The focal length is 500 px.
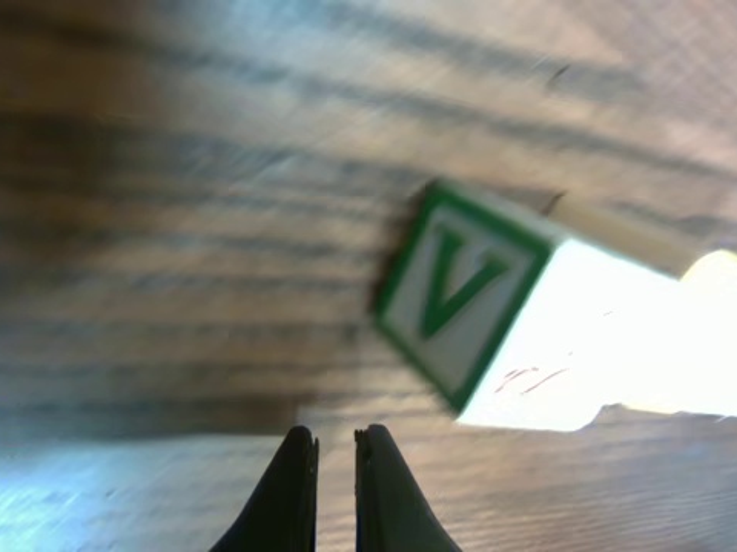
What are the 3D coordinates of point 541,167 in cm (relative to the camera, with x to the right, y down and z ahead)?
(3.3, -2.1, 10.0)

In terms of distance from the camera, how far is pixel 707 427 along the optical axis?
0.200 m

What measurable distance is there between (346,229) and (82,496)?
68 mm

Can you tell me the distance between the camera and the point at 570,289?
71 millimetres

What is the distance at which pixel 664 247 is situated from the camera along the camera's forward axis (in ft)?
0.283

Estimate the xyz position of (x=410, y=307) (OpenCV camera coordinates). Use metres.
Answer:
(0.007, 0.006, 0.089)

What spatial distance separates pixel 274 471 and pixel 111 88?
57 mm

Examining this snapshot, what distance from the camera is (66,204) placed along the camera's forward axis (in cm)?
6.4

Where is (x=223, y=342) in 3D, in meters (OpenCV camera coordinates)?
(-0.025, 0.012, 0.085)

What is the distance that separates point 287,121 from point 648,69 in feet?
0.242

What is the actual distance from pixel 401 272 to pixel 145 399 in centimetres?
5.1

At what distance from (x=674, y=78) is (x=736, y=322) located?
50mm

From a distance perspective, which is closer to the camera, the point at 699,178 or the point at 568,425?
the point at 568,425

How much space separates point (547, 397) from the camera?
81 mm

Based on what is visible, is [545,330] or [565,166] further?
[565,166]

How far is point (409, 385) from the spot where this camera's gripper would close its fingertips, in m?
0.026

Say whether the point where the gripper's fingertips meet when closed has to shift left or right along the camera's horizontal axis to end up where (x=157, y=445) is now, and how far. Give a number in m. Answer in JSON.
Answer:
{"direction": "left", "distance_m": 0.030}

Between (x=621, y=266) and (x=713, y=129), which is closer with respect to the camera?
(x=621, y=266)

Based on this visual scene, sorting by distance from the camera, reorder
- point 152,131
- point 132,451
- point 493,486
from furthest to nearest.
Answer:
point 493,486, point 132,451, point 152,131

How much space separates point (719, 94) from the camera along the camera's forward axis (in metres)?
0.113

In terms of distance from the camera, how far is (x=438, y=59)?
0.260 feet

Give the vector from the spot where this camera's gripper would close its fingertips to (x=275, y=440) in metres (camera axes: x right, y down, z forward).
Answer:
(-0.011, 0.000, 0.007)

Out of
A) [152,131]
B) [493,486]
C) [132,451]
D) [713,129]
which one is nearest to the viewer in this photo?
[152,131]

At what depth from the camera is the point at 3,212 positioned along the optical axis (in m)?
0.061

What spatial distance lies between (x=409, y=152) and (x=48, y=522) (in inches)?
3.63

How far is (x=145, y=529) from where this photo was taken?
9.7cm

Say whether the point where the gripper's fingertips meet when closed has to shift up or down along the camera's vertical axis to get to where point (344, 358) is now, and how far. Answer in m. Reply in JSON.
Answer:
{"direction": "up", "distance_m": 0.018}
